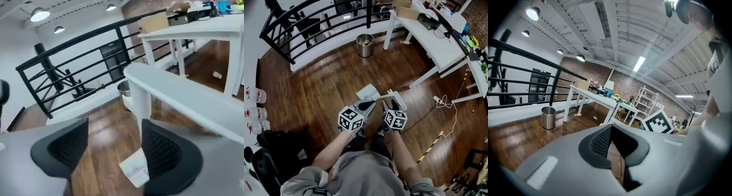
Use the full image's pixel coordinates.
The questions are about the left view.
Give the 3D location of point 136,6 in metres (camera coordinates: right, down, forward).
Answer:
(0.932, -4.841, 3.984)

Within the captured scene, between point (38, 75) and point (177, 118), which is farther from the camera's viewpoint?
point (38, 75)

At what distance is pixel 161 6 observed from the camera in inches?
115.55

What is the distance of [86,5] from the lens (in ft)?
13.028

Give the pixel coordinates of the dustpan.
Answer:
(136, 171)

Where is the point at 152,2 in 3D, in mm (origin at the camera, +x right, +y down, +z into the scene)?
(1505, -4073, 3089)

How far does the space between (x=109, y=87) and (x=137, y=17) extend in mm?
1168

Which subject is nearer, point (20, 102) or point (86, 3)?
point (20, 102)

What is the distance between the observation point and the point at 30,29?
10.474 ft

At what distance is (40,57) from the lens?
3.118ft

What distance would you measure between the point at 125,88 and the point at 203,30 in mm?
1008

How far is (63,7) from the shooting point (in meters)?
2.823

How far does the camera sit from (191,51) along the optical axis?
5.823ft

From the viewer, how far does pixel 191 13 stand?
1.805ft

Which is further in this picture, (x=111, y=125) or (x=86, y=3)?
(x=86, y=3)

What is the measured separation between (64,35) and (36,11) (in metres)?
4.185

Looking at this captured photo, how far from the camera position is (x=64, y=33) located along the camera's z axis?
4633 millimetres

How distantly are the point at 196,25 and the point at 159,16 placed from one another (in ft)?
1.165
